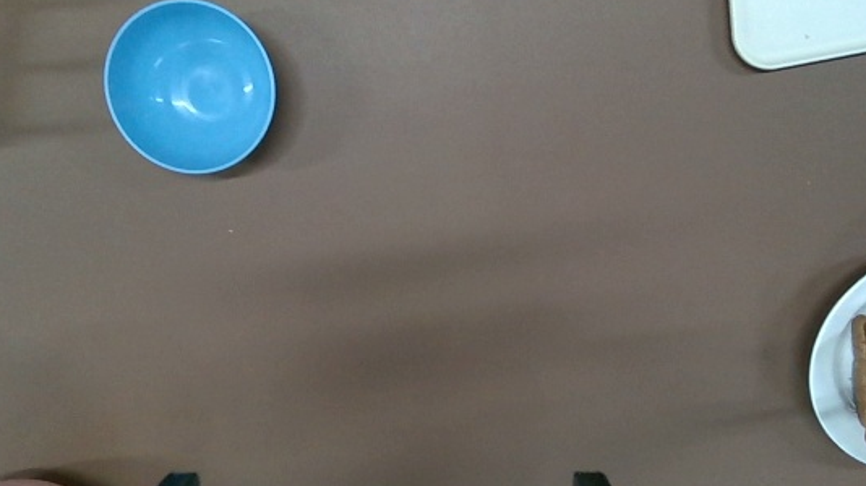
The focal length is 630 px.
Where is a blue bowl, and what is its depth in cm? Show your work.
Position in the image: (187, 75)
Edge pixels: (104, 85), (274, 85)
Apparent size = 274 - 104 = 170 px
Actual size ~ 13.4 cm
Depth = focal length * actual size / apparent size = 630 * 13.4 / 170 = 49.7 cm
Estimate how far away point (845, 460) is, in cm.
61.8
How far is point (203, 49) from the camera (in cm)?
52.4
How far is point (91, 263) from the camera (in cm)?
57.3
